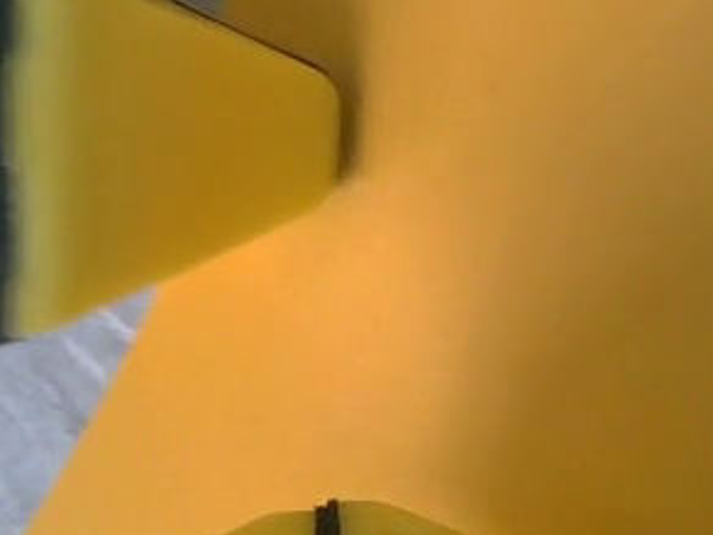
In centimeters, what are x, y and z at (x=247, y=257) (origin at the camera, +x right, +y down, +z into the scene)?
(-1.4, -0.1, 12.5)

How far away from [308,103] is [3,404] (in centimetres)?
10.1

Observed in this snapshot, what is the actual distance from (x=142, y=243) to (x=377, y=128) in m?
0.032

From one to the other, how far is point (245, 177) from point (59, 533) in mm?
96

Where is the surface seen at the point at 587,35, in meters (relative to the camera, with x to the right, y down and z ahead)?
(0.022, -0.022, 0.090)

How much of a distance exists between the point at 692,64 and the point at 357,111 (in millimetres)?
39

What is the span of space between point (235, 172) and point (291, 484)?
0.048 m

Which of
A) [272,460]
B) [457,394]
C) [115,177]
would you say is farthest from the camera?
[272,460]

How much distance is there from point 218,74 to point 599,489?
0.056 metres

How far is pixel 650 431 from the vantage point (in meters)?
0.093

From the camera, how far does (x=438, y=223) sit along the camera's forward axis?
0.344ft

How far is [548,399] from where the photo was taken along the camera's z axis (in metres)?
0.100

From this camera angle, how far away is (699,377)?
89mm

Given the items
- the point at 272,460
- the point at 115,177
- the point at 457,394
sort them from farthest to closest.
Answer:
the point at 272,460 → the point at 457,394 → the point at 115,177

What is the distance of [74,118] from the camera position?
83mm

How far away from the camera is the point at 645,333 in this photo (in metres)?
0.092

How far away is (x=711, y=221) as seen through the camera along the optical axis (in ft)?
0.282

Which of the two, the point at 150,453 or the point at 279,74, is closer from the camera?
the point at 279,74

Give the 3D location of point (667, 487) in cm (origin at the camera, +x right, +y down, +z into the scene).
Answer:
(2.9, 2.1, 9.3)

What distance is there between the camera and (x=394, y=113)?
0.106 meters

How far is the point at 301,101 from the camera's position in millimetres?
102

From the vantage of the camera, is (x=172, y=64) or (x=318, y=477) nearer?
(x=172, y=64)
